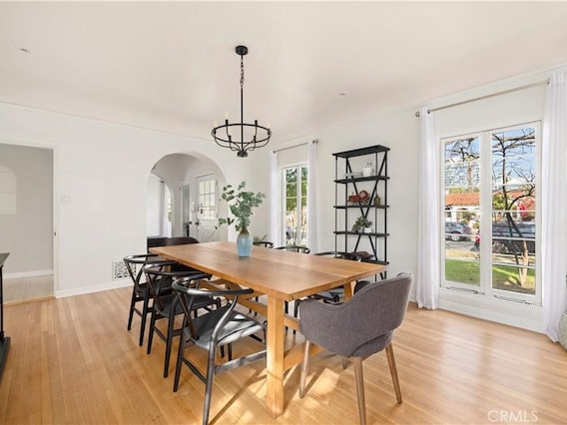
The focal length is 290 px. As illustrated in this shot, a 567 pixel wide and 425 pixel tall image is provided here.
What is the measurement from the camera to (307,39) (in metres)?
2.43

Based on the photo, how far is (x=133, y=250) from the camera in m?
4.93

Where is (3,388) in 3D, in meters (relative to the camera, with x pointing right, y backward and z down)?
(-1.93, -1.99, 1.21)

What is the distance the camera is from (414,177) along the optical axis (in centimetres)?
392

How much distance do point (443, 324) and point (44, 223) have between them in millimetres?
6793

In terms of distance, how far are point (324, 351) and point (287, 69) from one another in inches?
106

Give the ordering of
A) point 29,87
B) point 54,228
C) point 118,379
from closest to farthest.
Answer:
point 118,379 → point 29,87 → point 54,228

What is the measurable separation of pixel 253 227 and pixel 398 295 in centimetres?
519

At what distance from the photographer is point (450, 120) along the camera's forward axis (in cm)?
364

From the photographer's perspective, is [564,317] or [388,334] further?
[564,317]

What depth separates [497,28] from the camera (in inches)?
90.5

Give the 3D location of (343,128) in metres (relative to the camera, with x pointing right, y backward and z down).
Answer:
(0.98, -4.76, -1.37)

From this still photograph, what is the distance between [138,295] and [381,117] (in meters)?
3.92

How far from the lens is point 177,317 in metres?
3.46

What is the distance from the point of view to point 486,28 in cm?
229

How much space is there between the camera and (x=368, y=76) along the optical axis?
310 centimetres

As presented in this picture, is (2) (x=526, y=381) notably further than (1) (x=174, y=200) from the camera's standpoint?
No

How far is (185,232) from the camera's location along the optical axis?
8.37 metres

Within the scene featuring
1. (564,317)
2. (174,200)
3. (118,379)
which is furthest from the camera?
(174,200)

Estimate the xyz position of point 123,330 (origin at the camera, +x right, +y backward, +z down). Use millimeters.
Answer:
(-1653, -2997, 1219)

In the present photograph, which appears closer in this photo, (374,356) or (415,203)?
(374,356)

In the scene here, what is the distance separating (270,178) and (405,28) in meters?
4.00

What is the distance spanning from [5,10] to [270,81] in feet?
7.08
